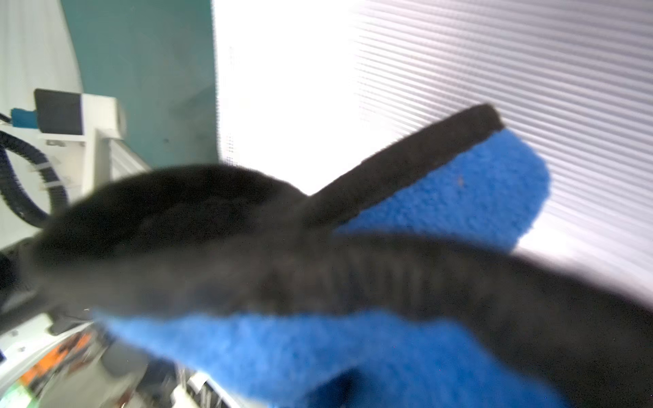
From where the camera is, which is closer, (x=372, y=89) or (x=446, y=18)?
(x=446, y=18)

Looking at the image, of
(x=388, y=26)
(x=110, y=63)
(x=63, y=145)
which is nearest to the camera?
(x=388, y=26)

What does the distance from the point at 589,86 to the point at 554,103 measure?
13mm

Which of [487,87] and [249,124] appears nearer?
[487,87]

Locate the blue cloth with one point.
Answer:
(318, 353)

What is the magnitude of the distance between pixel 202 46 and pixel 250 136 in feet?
0.29

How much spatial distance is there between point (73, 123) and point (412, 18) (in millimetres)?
254

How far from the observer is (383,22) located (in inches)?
5.29

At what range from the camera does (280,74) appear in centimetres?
18.2

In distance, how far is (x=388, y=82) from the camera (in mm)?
144

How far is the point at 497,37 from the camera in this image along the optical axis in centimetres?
11.3

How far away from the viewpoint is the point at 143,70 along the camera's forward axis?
0.898ft

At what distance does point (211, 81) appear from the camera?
8.80 inches

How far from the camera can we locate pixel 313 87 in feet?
0.56

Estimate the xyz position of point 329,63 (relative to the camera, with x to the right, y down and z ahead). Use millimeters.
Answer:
(1, -90, 159)

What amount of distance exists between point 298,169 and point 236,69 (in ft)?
0.32

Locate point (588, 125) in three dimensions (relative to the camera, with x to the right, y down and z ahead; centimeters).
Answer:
(12.5, -3.4, 10.9)

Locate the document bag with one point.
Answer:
(282, 71)

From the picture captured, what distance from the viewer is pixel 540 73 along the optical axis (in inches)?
4.36
